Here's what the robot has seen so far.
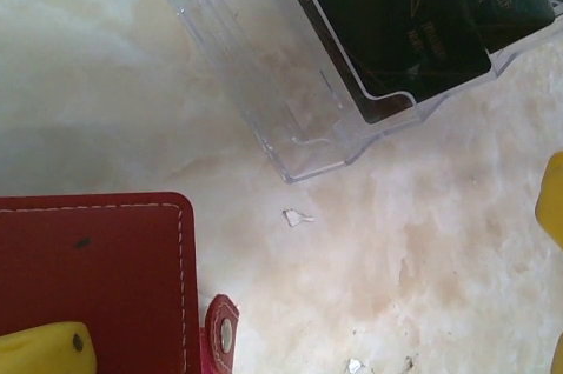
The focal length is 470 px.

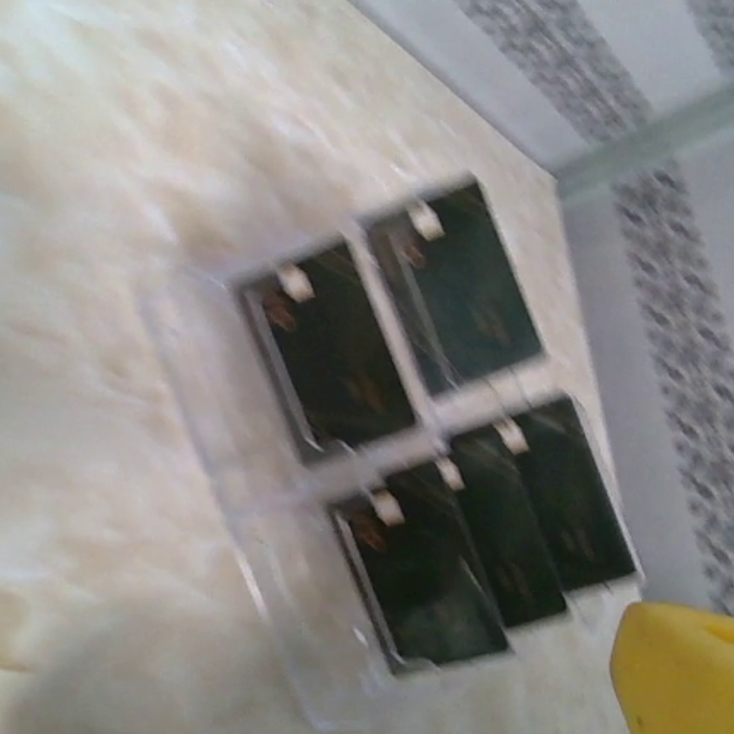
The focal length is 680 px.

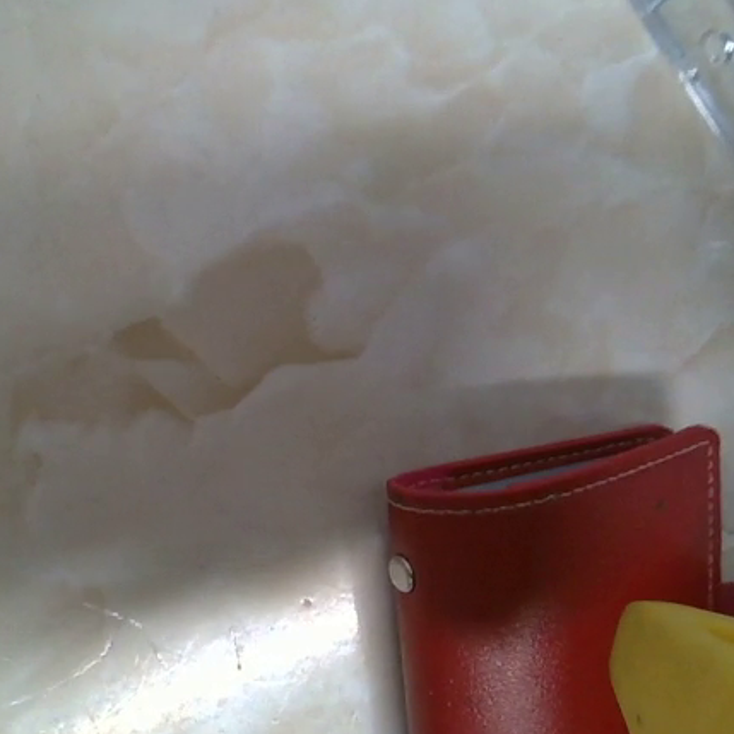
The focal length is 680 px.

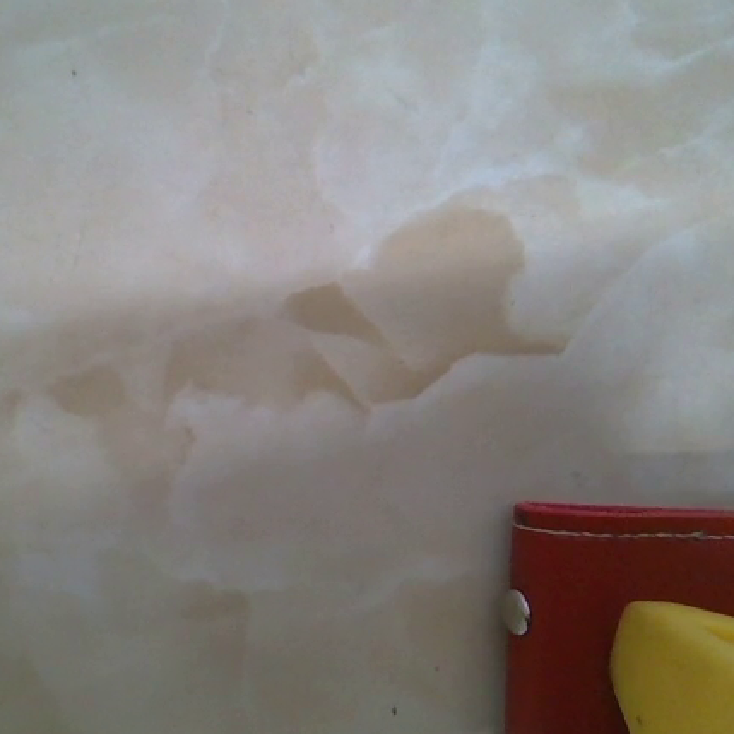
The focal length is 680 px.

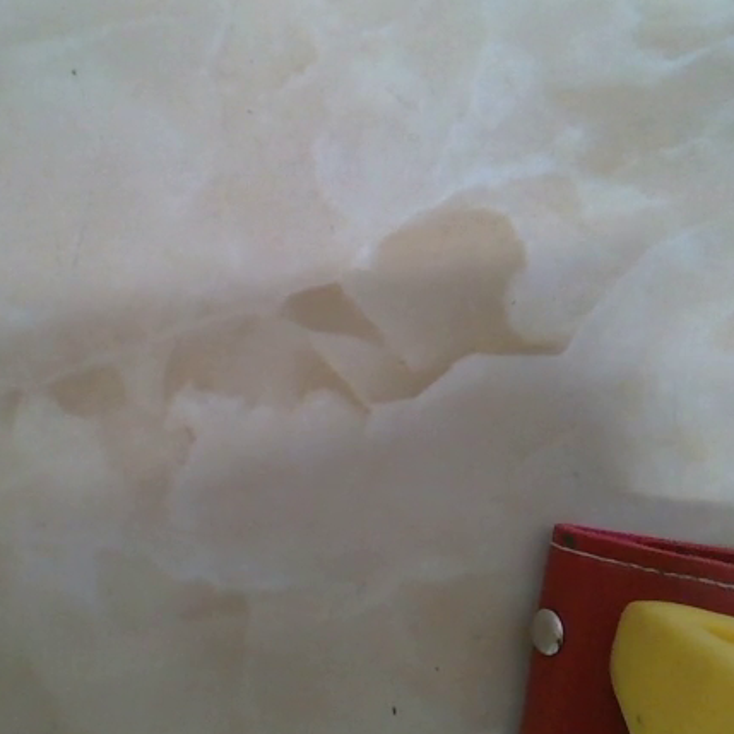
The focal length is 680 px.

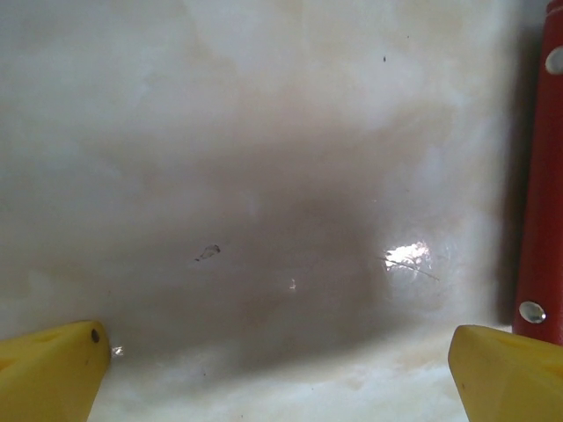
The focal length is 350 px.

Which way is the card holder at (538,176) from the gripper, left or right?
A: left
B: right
B
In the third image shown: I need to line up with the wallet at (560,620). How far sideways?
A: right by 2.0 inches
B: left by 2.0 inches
A
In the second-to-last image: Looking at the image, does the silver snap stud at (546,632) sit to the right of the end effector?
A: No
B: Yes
B
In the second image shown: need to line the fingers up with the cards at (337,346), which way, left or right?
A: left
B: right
B
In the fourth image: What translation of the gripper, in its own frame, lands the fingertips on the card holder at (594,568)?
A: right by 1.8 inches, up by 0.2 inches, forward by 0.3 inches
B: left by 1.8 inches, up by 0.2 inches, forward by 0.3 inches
A
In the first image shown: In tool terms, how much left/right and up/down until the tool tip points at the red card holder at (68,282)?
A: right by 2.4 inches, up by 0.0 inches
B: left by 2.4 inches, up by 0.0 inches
B
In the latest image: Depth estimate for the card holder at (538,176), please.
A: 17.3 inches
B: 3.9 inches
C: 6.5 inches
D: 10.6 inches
B
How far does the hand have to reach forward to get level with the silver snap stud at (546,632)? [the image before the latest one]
0.2 inches.
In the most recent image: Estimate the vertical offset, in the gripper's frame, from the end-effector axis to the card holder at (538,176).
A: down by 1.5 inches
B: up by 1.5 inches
B
